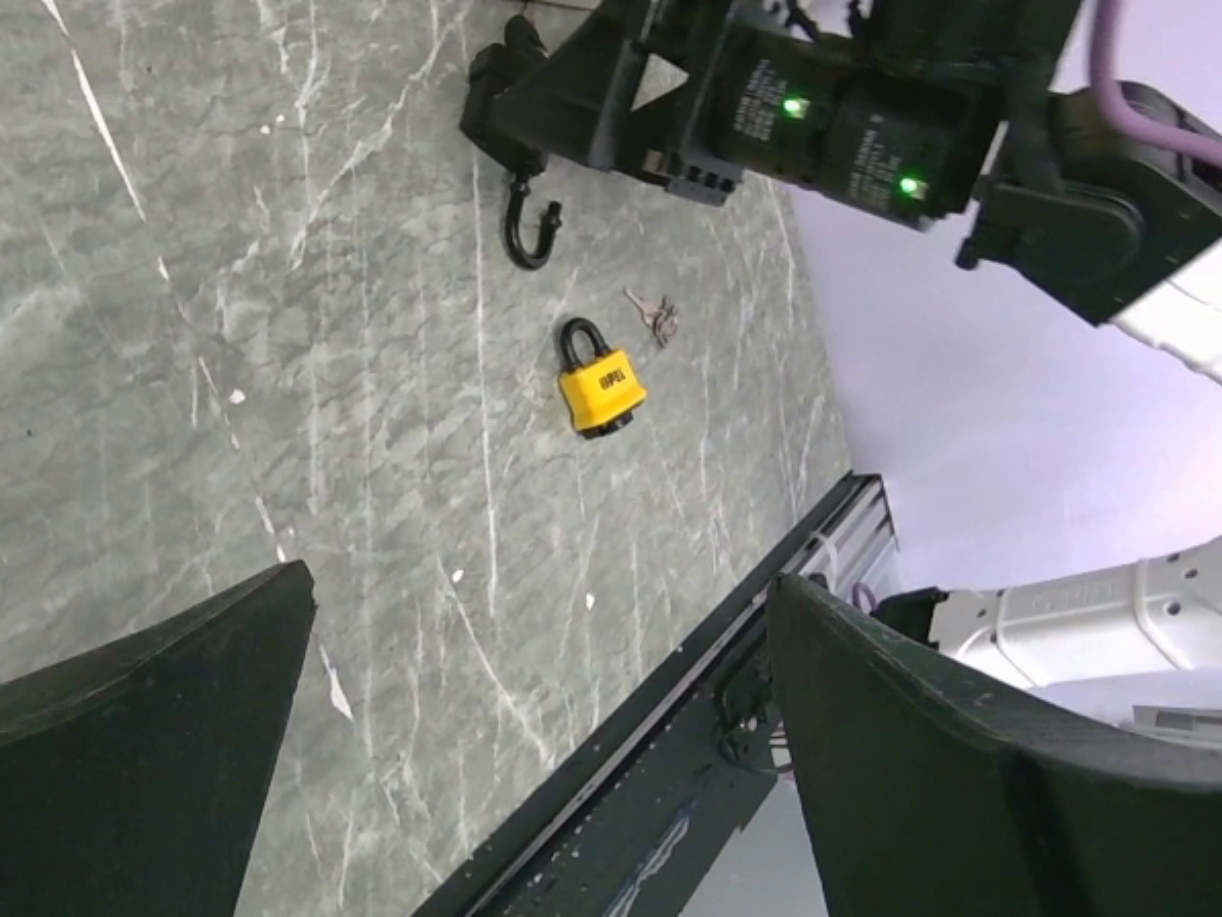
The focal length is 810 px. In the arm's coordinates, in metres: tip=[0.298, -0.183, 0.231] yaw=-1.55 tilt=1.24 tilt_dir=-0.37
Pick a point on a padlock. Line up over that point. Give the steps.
Padlock: at (601, 388)
Spot straight below the gripper: (115, 605)
Offset right in the image: about 0.244 m
Offset up in the image: about 0.135 m
Image right, in the arm's axes = (cos(yaw), sin(yaw)) = (cos(-1.55), sin(-1.55)) = (0.021, -1.000)
Image up, in the arm's axes = (-sin(yaw), cos(yaw)) = (1.000, 0.021)
Move = offset right * image right + offset up * image up = 0.244 * (0.021, -1.000) + 0.135 * (1.000, 0.021) = (0.140, -0.241) m
New position = tip + move = (0.298, -0.183) + (0.140, -0.241) = (0.438, -0.424) m
Distance to move = sqrt(0.140^2 + (-0.241)^2) = 0.279 m
Already lined up (within 0.02 m)? 0.279 >= 0.02, so no
